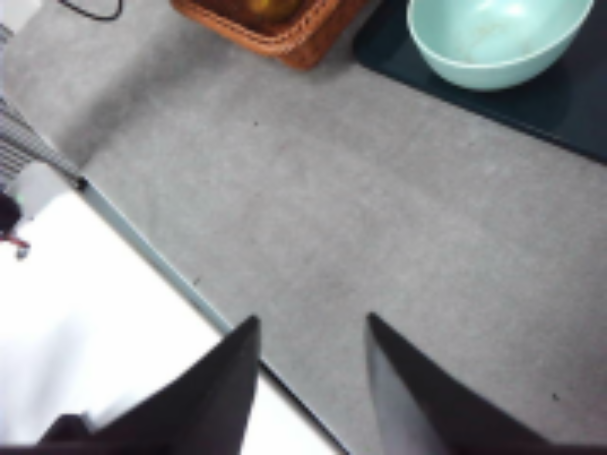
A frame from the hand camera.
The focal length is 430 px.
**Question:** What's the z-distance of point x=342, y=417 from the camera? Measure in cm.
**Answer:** 28.8 centimeters

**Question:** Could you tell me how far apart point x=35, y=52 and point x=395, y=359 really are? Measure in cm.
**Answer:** 70.7 centimeters

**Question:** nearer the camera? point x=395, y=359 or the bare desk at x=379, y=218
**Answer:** point x=395, y=359

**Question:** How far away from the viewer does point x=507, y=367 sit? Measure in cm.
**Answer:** 26.5 centimeters

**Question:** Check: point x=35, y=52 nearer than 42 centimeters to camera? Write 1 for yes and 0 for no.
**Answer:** 0

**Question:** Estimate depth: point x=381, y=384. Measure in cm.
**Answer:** 10.1 centimeters

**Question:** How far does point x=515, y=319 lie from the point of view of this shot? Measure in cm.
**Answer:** 27.3 centimeters

